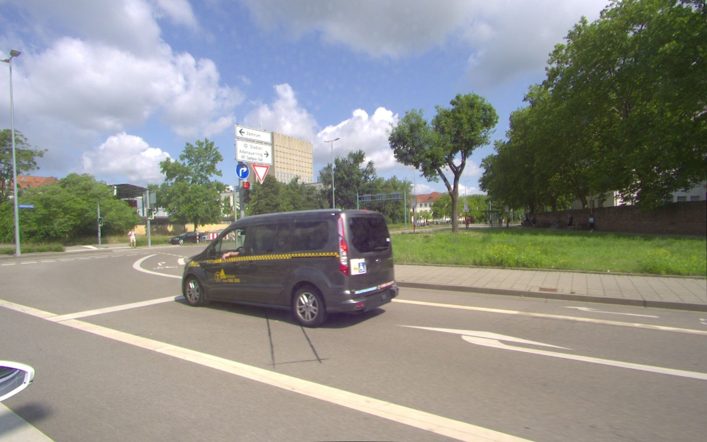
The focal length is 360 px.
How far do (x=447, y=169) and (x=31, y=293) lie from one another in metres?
24.6

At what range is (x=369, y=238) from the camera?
6.74m

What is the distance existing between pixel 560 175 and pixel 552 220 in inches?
439

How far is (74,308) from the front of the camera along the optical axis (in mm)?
7202

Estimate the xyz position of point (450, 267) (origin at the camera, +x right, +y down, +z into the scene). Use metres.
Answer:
(3.10, 1.24, 11.61)

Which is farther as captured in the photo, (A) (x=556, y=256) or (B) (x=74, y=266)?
(B) (x=74, y=266)

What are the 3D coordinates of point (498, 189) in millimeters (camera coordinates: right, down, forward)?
(21042, -5435, 52727)

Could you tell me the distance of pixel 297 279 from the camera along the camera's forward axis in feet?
18.7

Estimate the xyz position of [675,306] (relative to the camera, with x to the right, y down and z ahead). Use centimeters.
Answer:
(590, 139, 663)

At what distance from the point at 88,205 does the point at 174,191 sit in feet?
47.4

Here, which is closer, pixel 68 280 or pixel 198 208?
pixel 68 280

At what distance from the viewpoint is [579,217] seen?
41.5 metres

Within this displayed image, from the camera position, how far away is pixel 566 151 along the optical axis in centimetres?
3237

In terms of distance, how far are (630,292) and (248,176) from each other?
490 inches

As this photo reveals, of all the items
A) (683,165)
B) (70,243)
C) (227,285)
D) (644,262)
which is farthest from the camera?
(70,243)

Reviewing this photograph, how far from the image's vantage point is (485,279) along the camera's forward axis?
9.40m

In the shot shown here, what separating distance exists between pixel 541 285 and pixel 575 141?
29.5 meters

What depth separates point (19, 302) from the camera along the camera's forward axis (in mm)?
7786

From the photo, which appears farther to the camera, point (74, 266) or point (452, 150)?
point (452, 150)

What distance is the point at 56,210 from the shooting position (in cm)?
3968

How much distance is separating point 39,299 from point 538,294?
11111 mm

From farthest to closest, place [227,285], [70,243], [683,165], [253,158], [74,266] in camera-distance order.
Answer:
[70,243] > [683,165] > [74,266] > [253,158] > [227,285]

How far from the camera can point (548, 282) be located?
8.87 meters
